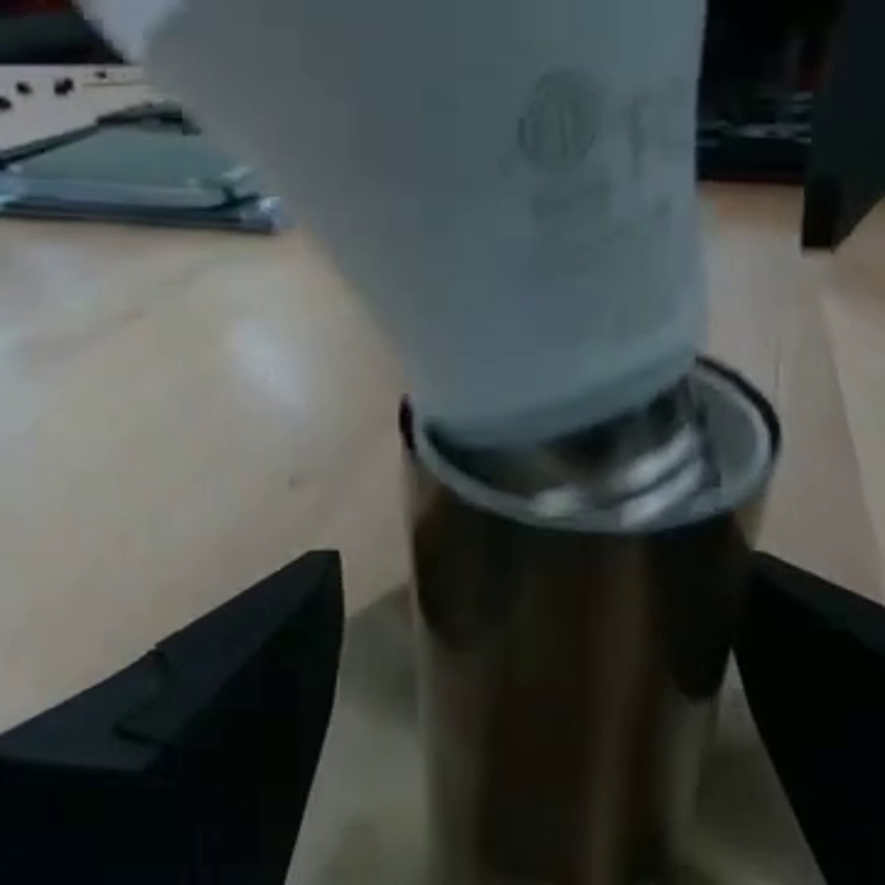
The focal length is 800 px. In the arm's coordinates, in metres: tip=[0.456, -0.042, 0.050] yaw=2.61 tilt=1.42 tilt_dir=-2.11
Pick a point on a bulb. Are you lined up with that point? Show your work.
Bulb: pixel (465, 131)
Going straight down, the gripper lands at: (518, 808)
Gap right in the image ≈ -0.011 m
Gap up in the image ≈ -0.025 m (measured parallel to the ground, though from here the point appears above the landing spot)
Image right, in the arm's axes = (cos(yaw), sin(yaw)) = (cos(2.61), sin(2.61)) = (-0.862, 0.507)
Image up, in the arm's axes = (-sin(yaw), cos(yaw)) = (-0.507, -0.862)
Move = gap right × image right + gap up × image up = -0.011 × (-0.862, 0.507) + (-0.025) × (-0.507, -0.862) = (0.022, 0.016) m
Goal = tip + move = (0.456, -0.042) + (0.022, 0.016) = (0.478, -0.026) m
Length of the move = √(0.022² + 0.016²) = 0.027 m
Lined up (within 0.02 m)? 0.027 ≥ 0.02, so no
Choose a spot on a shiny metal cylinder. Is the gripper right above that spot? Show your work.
Shiny metal cylinder: pixel (581, 601)
Going straight down, the gripper lands at: (518, 808)
Gap right in the image ≈ 0.002 m
Gap up in the image ≈ -0.025 m (measured parallel to the ground, though from here the point appears above the landing spot)
Image right, in the arm's axes = (cos(yaw), sin(yaw)) = (cos(2.61), sin(2.61)) = (-0.862, 0.507)
Image up, in the arm's axes = (-sin(yaw), cos(yaw)) = (-0.507, -0.862)
Move = gap right × image right + gap up × image up = 0.002 × (-0.862, 0.507) + (-0.025) × (-0.507, -0.862) = (0.011, 0.023) m
Goal = tip + move = (0.456, -0.042) + (0.011, 0.023) = (0.467, -0.019) m
Length of the move = √(0.011² + 0.023²) = 0.025 m
Lined up (within 0.02 m)? 0.025 ≥ 0.02, so no
